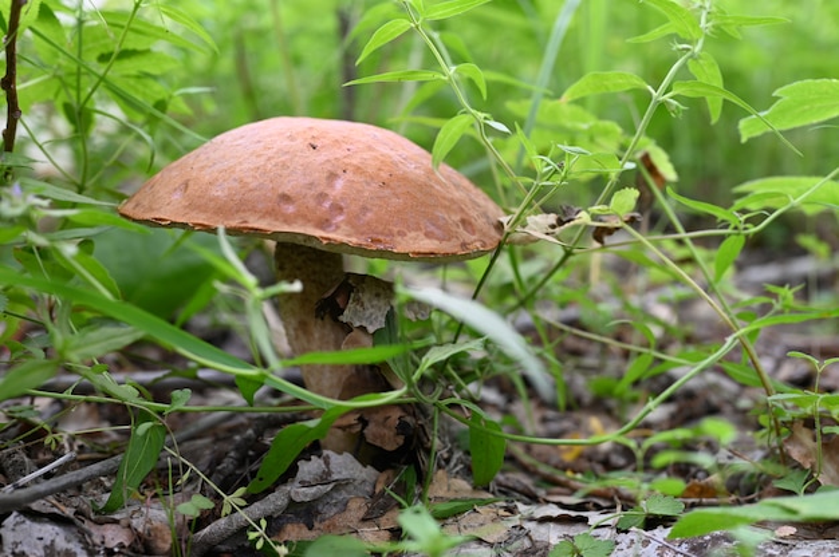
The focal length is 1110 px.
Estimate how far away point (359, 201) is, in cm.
38.0
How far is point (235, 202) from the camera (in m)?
0.376
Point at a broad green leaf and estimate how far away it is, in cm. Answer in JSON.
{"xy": [488, 330], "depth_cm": 30.4}
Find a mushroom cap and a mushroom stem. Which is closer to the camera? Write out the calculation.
Mushroom cap: at (323, 193), depth ≈ 37.8 cm
Mushroom stem: at (304, 312), depth ≈ 44.4 cm
Depths: 37.8 < 44.4
Closer to the camera: mushroom cap
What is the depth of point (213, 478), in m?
0.430
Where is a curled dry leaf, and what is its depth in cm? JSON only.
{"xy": [544, 225], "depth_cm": 41.1}
